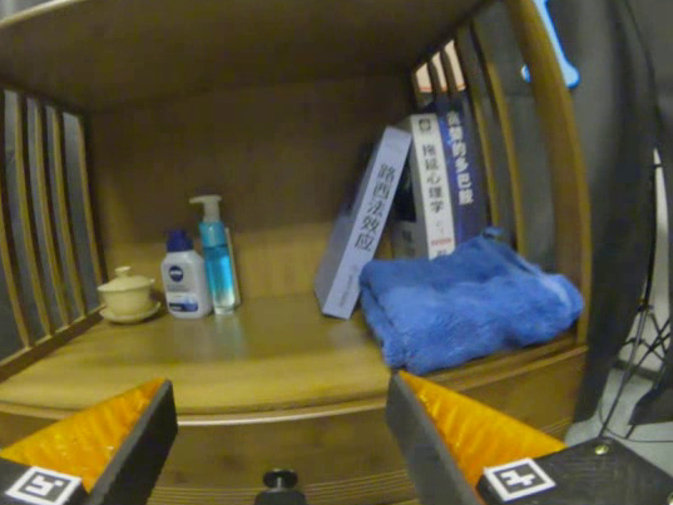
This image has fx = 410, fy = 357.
The surface at (335, 152) is how far from the countertop at pixel (212, 370)? Answer in mm. Format: JSON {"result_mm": 419}
The surface at (328, 4) is how far from the drawer at pixel (275, 451)? Answer in mm. Format: JSON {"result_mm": 457}
The surface at (194, 288) is how far from the surface at (505, 377)? Answer in mm. Format: JSON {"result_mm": 396}
